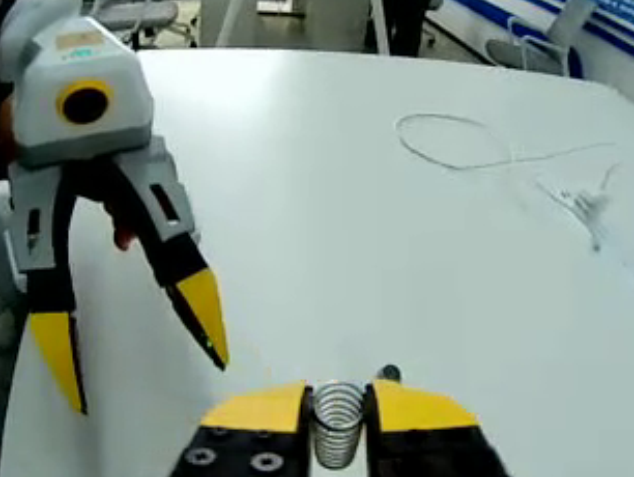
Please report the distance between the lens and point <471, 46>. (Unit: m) 3.494 m
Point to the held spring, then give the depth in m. <334, 432>, 0.116 m
